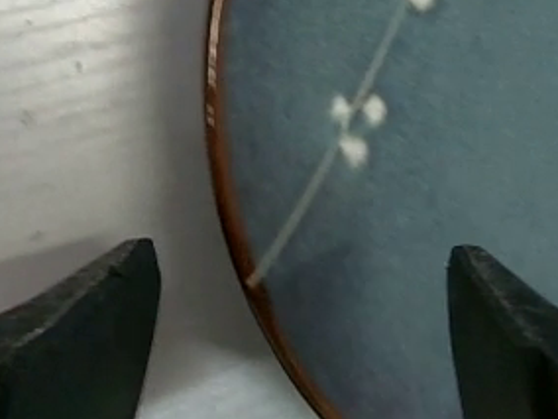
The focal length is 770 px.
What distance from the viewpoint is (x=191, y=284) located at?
16.9 centimetres

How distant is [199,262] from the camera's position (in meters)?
0.17

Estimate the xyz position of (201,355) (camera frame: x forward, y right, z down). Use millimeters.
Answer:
(172, -17, 32)

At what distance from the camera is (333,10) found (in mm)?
162

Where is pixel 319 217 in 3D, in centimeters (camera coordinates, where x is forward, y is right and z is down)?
(16.3, 0.9, 0.2)

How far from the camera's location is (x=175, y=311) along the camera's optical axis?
0.552 feet

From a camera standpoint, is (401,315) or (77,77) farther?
(401,315)

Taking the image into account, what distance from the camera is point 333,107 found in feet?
0.54

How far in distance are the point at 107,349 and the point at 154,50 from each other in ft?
0.22

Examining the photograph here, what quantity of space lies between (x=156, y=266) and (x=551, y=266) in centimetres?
11.1

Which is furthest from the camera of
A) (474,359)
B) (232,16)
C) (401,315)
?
(401,315)

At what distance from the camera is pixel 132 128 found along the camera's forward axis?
0.521 ft

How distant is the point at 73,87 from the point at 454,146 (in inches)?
3.58

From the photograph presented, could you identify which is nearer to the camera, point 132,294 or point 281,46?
point 132,294

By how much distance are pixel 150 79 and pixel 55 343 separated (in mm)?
74

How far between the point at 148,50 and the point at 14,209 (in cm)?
4.1

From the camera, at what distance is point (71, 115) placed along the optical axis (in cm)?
15.3

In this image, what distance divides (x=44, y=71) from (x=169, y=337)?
0.06m

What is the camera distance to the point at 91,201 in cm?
15.7

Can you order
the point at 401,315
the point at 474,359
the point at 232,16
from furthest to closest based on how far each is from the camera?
the point at 401,315 > the point at 232,16 > the point at 474,359

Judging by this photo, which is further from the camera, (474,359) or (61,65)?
(61,65)

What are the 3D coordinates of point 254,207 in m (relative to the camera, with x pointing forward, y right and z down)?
(0.151, -0.005, -0.001)

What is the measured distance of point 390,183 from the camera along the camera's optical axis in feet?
0.58
